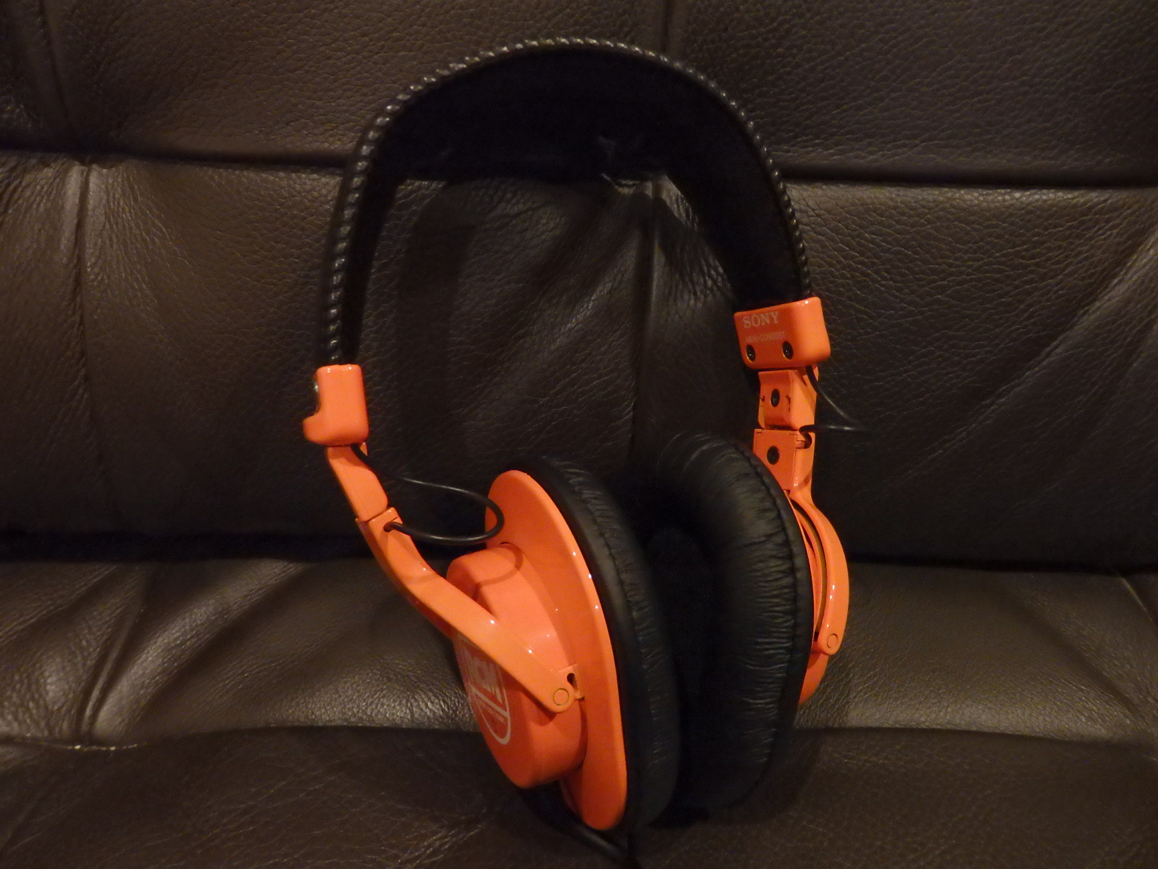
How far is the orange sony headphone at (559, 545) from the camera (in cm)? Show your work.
Edges: (594, 39), (594, 831)
True span across the line of sight ≈ 22.0 cm
Apparent span = 831 - 39 = 792 px
Focal length ≈ 840 px
Distance from the camera = focal length × true span / apparent span = 840 × 22.0 / 792 = 23.3 cm
